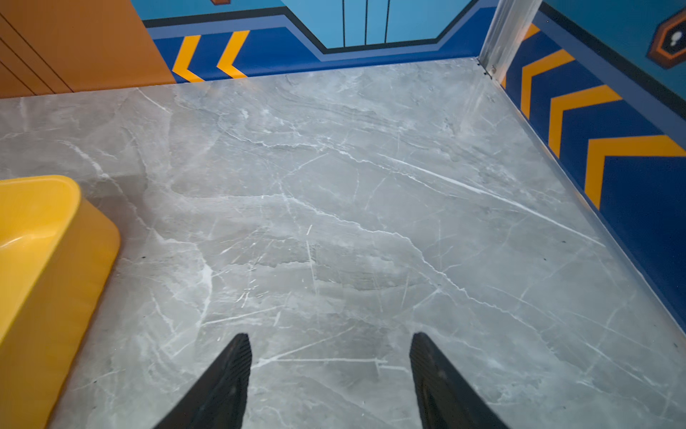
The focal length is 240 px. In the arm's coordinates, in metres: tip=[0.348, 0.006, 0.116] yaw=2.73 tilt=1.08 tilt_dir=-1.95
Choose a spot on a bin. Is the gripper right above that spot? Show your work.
Bin: pixel (56, 275)
Going straight down, the gripper lands at: (343, 367)
Offset right in the picture: about -0.210 m
Offset up in the picture: about 0.054 m
Picture right, in the arm's axes = (cos(yaw), sin(yaw)) = (cos(2.73), sin(2.73)) = (-0.916, 0.400)
Picture up, in the arm's axes = (-sin(yaw), cos(yaw)) = (-0.400, -0.916)
Move = offset right * picture right + offset up * picture up = -0.210 * (-0.916, 0.400) + 0.054 * (-0.400, -0.916) = (0.171, -0.133) m
Goal = tip + move = (0.348, 0.006) + (0.171, -0.133) = (0.519, -0.127) m
Length of the move = sqrt(0.171^2 + (-0.133)^2) = 0.217 m
Lined up (within 0.02 m)? 0.217 >= 0.02, so no
